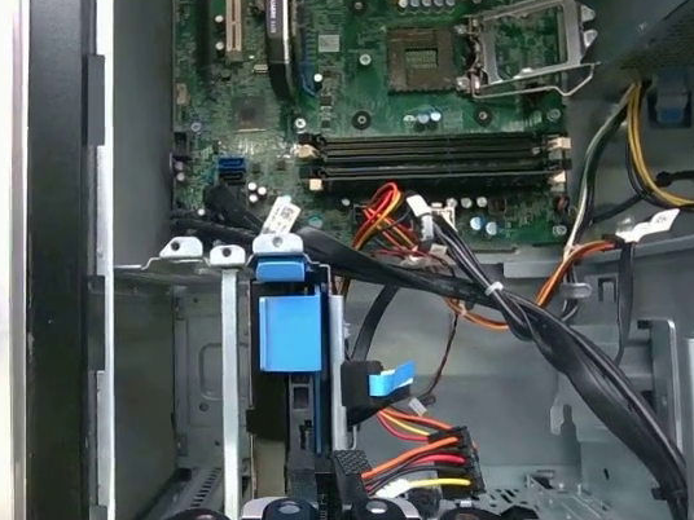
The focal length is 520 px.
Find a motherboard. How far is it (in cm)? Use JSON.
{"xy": [333, 80], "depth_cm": 32.5}
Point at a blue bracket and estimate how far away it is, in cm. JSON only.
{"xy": [385, 382], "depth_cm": 15.3}
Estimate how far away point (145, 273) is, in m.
0.222
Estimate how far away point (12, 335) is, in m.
0.348
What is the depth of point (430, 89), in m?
0.319
